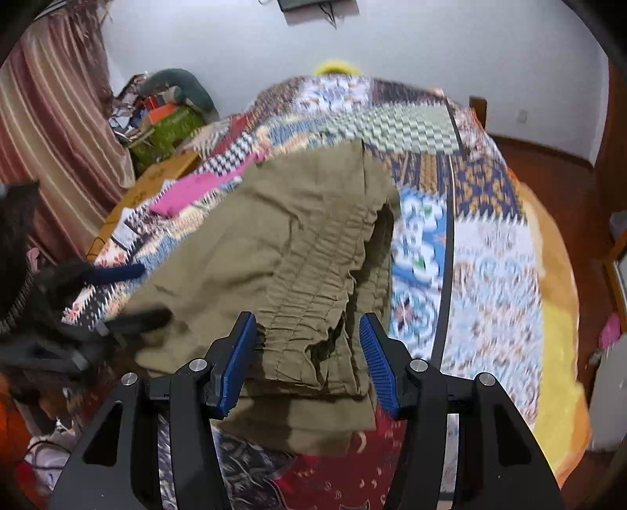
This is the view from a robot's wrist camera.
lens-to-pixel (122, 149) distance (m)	1.26
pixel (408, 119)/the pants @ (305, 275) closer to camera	pants @ (305, 275)
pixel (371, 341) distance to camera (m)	0.09
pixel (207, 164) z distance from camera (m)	0.56
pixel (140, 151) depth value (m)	1.29
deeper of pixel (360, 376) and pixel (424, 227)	pixel (424, 227)
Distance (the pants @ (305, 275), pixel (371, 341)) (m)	0.07
